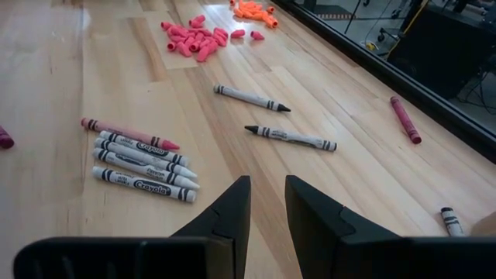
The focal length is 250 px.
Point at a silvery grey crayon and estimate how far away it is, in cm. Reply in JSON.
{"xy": [136, 182], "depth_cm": 18.5}
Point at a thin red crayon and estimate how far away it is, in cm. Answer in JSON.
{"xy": [397, 105], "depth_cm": 31.7}
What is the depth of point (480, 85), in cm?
225.3
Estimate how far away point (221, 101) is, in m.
0.283
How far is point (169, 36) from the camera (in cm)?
37.7
